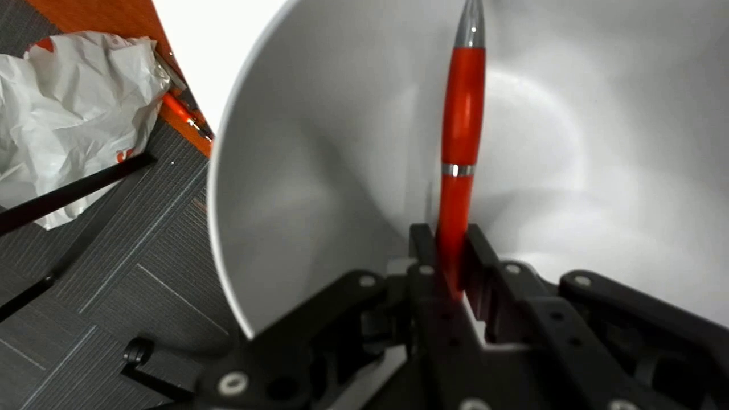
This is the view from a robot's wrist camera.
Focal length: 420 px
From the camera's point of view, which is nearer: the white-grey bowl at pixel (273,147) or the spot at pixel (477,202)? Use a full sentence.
Of the white-grey bowl at pixel (273,147) and the spot at pixel (477,202), the shallower in depth is the white-grey bowl at pixel (273,147).
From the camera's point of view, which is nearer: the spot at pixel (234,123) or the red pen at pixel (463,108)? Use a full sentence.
Of the spot at pixel (234,123) and the red pen at pixel (463,108), the shallower in depth is the spot at pixel (234,123).
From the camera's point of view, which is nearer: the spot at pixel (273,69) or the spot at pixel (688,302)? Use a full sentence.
Of the spot at pixel (273,69) and the spot at pixel (688,302), the shallower in depth is the spot at pixel (273,69).
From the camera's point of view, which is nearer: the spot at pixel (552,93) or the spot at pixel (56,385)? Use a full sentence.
Of the spot at pixel (552,93) and the spot at pixel (56,385), the shallower in depth is the spot at pixel (552,93).
